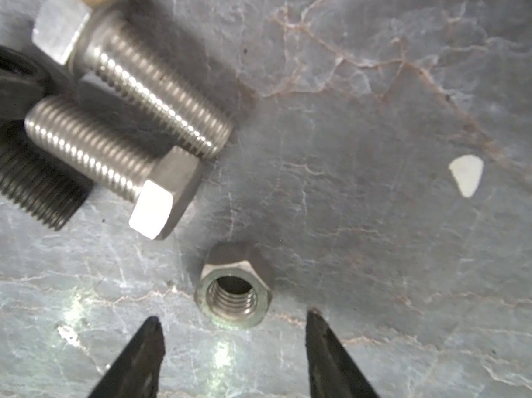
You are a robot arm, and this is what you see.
If I want the fingers aimed exactly at the screws at 96,150, how do I shift them without going forward, in inches? Just the number. Count right and up as positive. Answer: (-1.6, 2.2)
In the approach direction, what's the distance between the fingertips and the screws at 96,150, in inches? Just the number. Answer: 0.6
Move the end effector until it points at the silver nut at 232,286 — how far in each direction, sideways and vertical, in inches? Just the number. Count right and up as positive. Answer: (-0.1, 0.2)
What's the remaining forward stroke to the silver nut at 232,286, in inches? Just the number. Answer: 0.6
